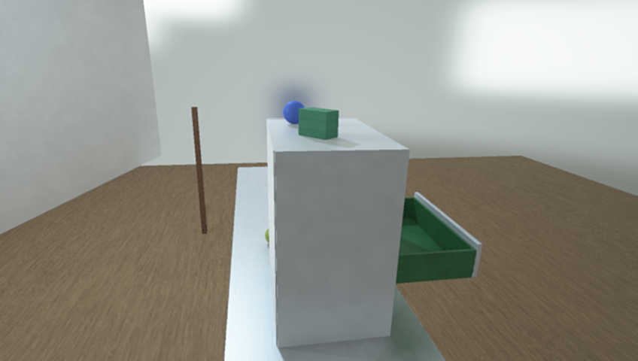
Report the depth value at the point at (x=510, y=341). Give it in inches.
79.2

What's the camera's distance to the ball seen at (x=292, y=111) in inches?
39.7

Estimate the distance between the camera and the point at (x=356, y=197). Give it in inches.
31.1

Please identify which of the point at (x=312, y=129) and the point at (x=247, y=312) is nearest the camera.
point at (x=312, y=129)

